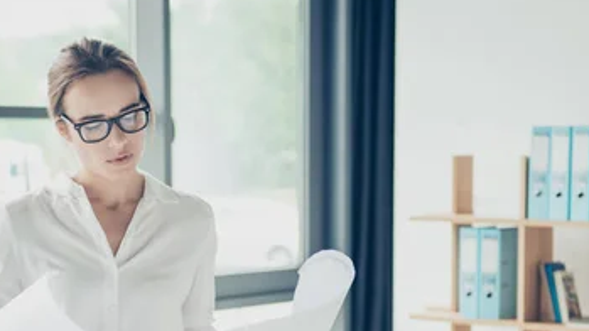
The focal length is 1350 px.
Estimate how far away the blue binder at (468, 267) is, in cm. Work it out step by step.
Edge pixels: (468, 226), (468, 318)
Physical size ≈ 29.8 cm
Apparent size = 318 - 226 = 92 px
Distance from the camera = focal length * physical size / apparent size = 1350 * 29.8 / 92 = 437.3 cm
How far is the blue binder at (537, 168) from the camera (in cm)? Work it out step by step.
Edge pixels: (541, 127), (537, 220)
Physical size ≈ 28.5 cm
Apparent size = sqrt((541 - 537)^2 + (220 - 127)^2) = 93 px
Distance from the camera = focal length * physical size / apparent size = 1350 * 28.5 / 93 = 413.7 cm
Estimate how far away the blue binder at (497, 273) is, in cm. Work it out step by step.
Edge pixels: (498, 227), (496, 319)
Physical size ≈ 29.5 cm
Apparent size = sqrt((498 - 496)^2 + (319 - 227)^2) = 92 px
Distance from the camera = focal length * physical size / apparent size = 1350 * 29.5 / 92 = 432.9 cm
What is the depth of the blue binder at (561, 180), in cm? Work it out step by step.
Edge pixels: (561, 127), (558, 221)
Physical size ≈ 28.4 cm
Apparent size = sqrt((561 - 558)^2 + (221 - 127)^2) = 94 px
Distance from the camera = focal length * physical size / apparent size = 1350 * 28.4 / 94 = 407.9 cm
